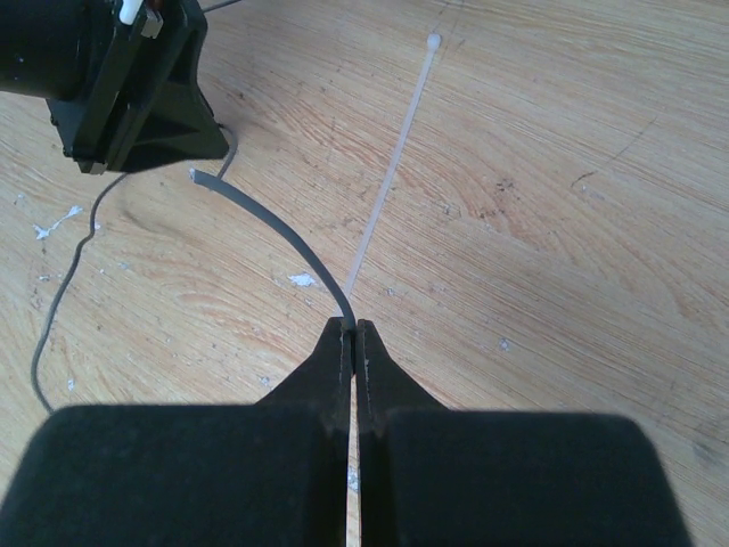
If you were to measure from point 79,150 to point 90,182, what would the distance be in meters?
0.126

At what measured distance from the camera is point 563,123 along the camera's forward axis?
0.261 m

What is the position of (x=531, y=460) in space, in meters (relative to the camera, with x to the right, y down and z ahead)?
(0.011, 0.013, 0.031)

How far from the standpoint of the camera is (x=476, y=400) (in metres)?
0.237

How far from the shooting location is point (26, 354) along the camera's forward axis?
0.299 m

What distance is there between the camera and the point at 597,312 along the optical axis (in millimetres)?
234

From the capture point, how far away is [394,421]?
3.3cm

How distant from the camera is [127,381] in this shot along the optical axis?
28.0 cm

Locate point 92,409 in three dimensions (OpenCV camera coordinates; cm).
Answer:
(-2.1, 1.0, 3.4)

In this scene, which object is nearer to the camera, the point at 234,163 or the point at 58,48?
the point at 58,48

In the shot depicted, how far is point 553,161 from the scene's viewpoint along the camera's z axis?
0.845 feet

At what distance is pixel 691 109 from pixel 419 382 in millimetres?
215

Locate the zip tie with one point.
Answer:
[393, 160]

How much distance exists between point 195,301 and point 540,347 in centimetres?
20.7

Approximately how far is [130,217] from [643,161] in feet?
1.062

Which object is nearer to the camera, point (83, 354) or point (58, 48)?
point (58, 48)

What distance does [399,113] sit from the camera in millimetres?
284

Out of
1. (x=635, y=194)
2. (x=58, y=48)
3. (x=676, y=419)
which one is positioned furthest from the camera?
(x=635, y=194)

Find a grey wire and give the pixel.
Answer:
(276, 225)
